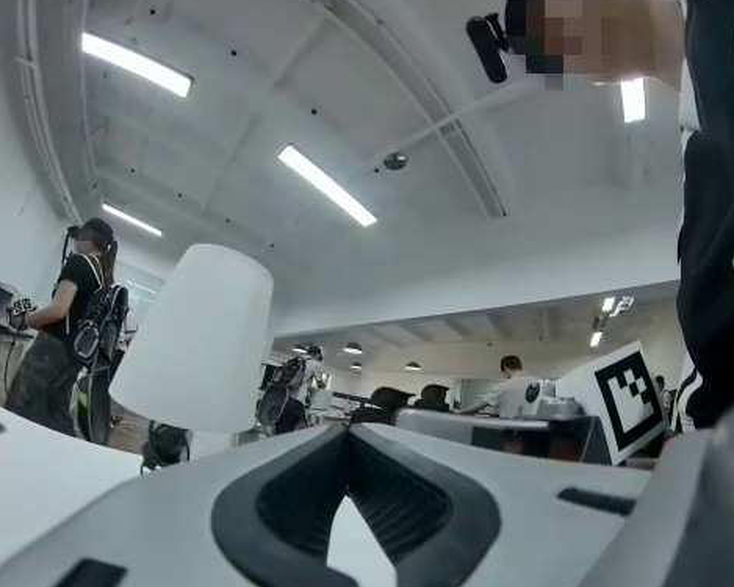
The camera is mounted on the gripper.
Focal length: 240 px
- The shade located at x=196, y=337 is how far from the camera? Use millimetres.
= 176
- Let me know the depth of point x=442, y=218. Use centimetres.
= 333.8
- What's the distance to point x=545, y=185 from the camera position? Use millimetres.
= 2346
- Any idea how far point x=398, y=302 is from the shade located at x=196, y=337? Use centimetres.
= 348.4
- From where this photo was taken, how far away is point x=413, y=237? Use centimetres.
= 375.2
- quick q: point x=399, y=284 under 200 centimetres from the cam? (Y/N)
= N
